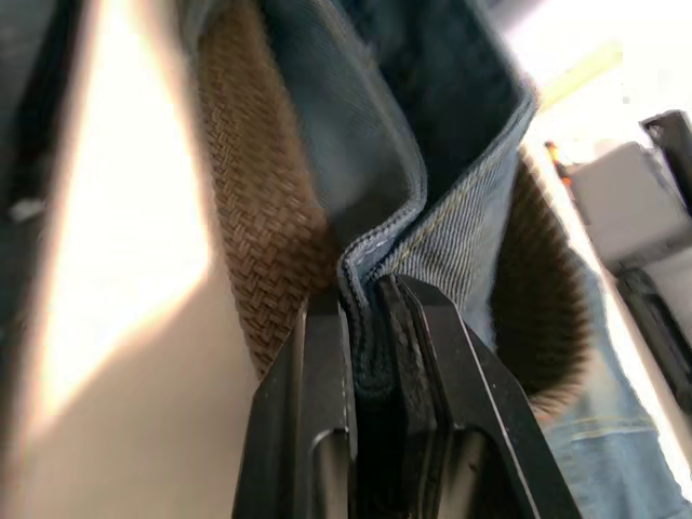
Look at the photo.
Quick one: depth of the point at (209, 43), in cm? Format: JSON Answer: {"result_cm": 19.7}
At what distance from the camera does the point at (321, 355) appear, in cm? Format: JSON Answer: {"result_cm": 6.7}
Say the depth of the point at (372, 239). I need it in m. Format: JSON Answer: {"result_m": 0.096}
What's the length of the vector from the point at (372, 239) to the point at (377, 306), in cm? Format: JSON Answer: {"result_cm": 1.8}
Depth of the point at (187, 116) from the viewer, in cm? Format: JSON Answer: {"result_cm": 21.0}
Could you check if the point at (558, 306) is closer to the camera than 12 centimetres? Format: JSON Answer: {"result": false}
